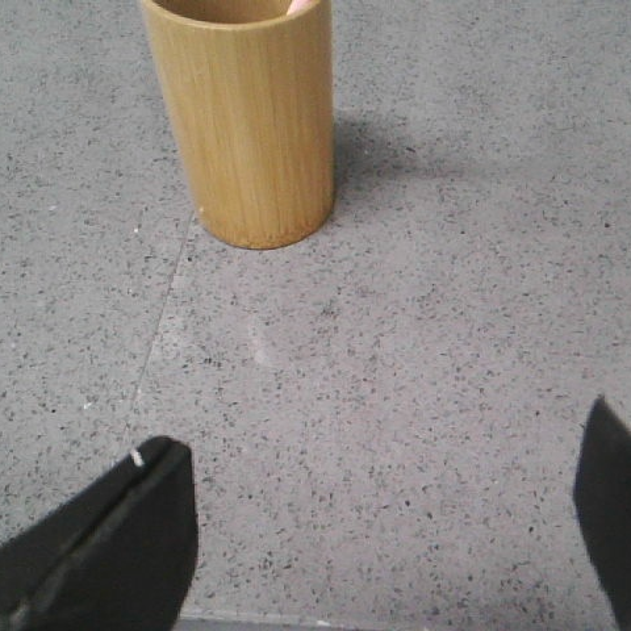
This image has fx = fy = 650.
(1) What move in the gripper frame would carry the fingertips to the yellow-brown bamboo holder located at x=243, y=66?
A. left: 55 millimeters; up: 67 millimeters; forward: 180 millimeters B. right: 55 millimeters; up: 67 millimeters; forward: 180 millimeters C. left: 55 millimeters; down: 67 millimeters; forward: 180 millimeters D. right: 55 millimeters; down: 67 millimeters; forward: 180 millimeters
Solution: A. left: 55 millimeters; up: 67 millimeters; forward: 180 millimeters
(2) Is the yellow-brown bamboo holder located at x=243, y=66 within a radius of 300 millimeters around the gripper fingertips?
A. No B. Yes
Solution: B. Yes
